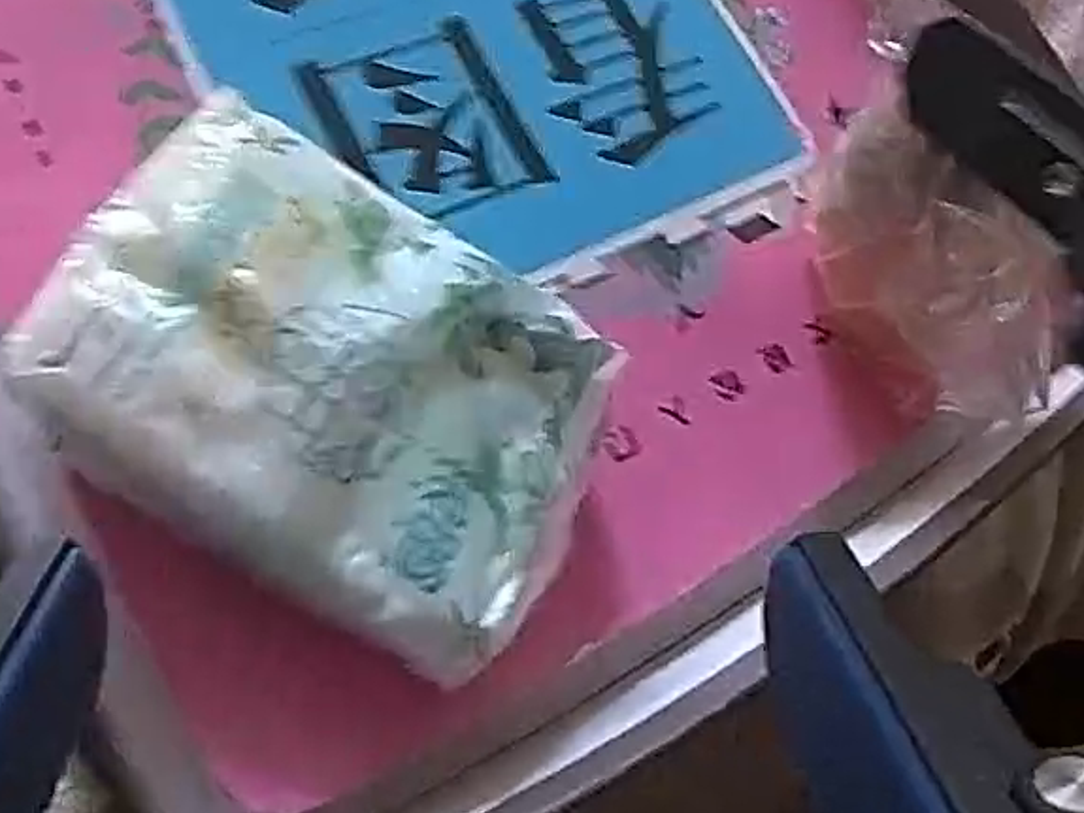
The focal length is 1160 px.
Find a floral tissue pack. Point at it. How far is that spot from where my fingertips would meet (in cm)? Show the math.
Where the fingertips would meet: pixel (440, 552), depth ≈ 13.1 cm
Floral tissue pack: pixel (310, 395), depth ≈ 14.5 cm
Ahead = object depth − fingertip depth = 14.5 − 13.1 = 1.4 cm
Right of the fingertips ≈ -1.7 cm
Down from the fingertips ≈ -1.7 cm
Distance = √(ahead² + right² + down²) = √(1.4² + (-1.7)² + (-1.7)²) = 2.8 cm
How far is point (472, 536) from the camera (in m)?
0.146
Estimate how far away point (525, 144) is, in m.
0.208
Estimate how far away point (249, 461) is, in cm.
14.1
